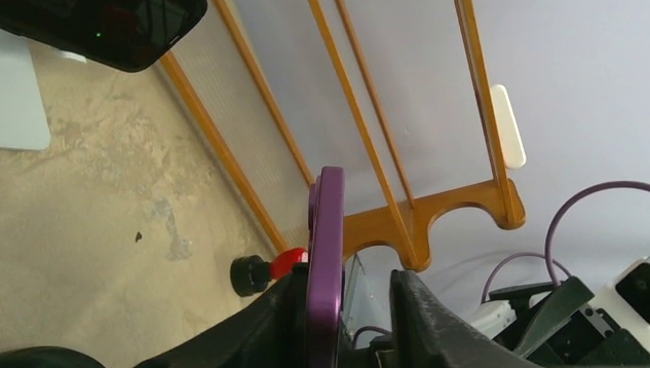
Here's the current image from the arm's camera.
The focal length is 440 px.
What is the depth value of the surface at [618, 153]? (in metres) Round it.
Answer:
Maybe 0.68 m.
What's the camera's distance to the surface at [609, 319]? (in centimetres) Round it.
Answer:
30 cm, roughly.
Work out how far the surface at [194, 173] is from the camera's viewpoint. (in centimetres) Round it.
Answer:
Looks like 44 cm.
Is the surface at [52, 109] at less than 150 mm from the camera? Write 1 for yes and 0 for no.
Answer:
0
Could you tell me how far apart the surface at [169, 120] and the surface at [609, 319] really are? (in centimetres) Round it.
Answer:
Best guess: 41 cm.
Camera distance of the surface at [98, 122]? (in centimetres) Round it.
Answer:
That's 35 cm.
